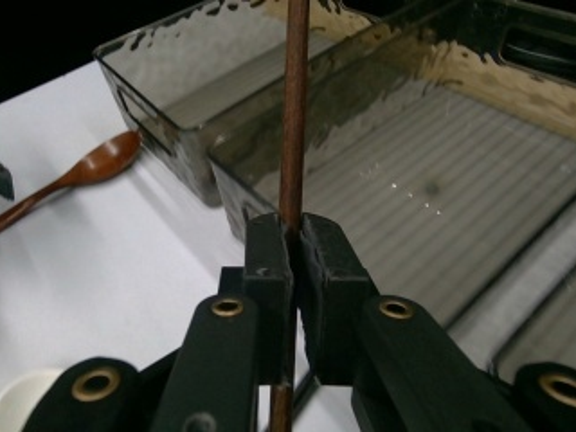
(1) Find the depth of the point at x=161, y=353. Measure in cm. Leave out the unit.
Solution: 22.5
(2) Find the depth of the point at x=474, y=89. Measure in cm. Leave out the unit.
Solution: 35.8
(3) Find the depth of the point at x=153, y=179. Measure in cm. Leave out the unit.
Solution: 32.0
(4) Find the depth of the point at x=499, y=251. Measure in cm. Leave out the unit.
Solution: 25.4
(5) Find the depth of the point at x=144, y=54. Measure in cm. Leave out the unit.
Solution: 34.1
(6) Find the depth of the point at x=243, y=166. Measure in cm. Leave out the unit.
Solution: 24.8
